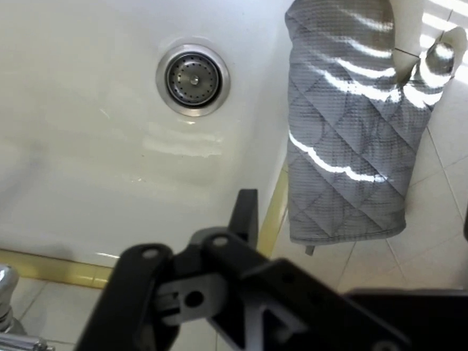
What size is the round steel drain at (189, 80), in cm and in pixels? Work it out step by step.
Physical span ≈ 11.3 cm
Edges: (156, 80), (229, 80)
Span in the image = 229 - 156 = 73 px
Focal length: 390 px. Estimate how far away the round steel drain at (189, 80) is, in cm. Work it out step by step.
Distance from the camera = focal length · physical span / span in the image = 390 · 11.3 / 73 = 60.4 cm
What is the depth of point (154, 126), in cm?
63.2
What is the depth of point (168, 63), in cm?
60.2
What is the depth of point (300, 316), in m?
0.080
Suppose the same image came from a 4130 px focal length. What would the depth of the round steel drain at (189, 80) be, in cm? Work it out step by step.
Distance from the camera = focal length · physical span / span in the image = 4130 · 11.3 / 73 = 639.3 cm
